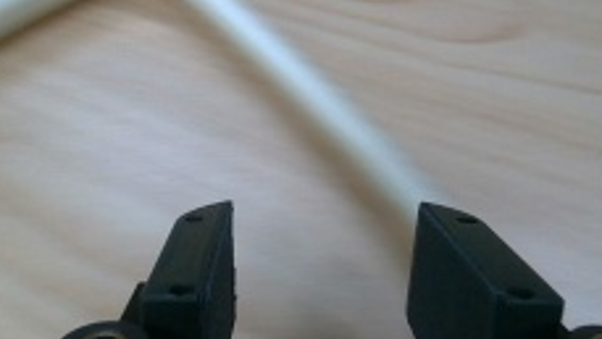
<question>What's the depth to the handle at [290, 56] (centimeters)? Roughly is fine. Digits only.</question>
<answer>17</answer>
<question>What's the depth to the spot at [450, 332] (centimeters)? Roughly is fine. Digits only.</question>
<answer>8</answer>
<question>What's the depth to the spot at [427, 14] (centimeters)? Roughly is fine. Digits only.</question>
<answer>18</answer>
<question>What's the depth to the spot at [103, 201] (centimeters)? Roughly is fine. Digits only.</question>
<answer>15</answer>
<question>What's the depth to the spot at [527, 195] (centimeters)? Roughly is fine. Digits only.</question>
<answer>15</answer>
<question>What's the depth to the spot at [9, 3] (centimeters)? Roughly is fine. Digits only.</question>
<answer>18</answer>
